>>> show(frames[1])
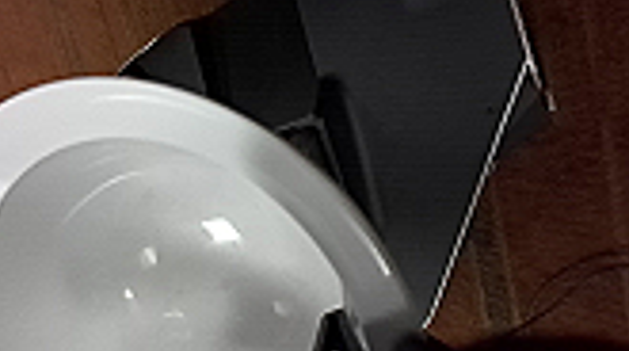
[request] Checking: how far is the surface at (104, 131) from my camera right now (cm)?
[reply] 11.6
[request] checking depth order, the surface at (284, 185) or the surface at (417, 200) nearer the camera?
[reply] surface at (284, 185)
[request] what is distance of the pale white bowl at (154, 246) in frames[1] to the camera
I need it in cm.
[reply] 15.2
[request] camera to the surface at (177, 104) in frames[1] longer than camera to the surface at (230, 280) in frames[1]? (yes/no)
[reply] No
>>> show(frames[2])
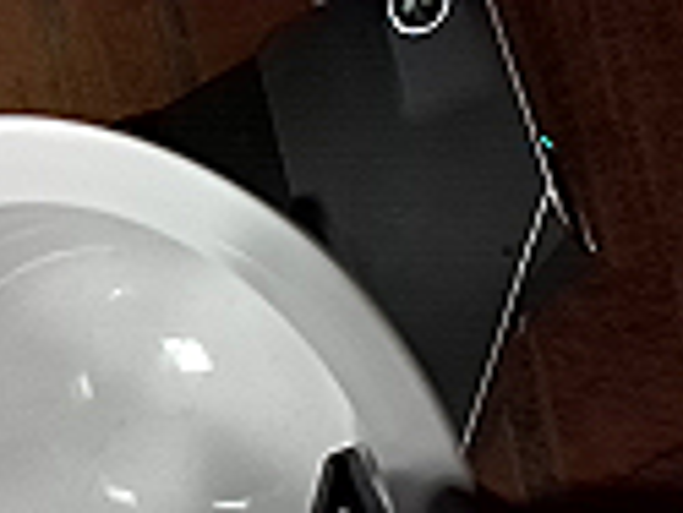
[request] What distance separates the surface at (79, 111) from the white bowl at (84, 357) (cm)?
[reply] 98.8
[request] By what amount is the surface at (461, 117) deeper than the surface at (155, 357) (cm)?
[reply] 26.3
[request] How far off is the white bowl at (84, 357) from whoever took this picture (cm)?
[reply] 15.7
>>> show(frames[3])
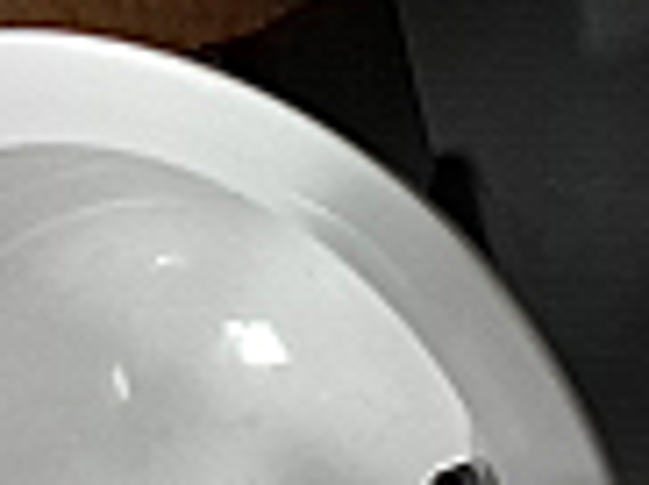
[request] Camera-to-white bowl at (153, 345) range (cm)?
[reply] 17.3
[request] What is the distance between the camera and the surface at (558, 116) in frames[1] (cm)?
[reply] 58.3
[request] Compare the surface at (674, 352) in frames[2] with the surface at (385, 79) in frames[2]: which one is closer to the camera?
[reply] surface at (385, 79) in frames[2]
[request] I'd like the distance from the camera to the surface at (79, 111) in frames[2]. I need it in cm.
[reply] 97.3
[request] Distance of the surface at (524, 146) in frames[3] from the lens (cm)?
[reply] 43.2
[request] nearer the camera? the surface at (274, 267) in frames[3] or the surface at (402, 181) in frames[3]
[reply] surface at (402, 181) in frames[3]
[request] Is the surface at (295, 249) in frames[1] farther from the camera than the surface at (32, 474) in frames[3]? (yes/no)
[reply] No
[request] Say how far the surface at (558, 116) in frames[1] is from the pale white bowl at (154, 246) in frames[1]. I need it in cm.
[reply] 65.9
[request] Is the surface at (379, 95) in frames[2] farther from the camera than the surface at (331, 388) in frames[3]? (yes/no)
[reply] Yes
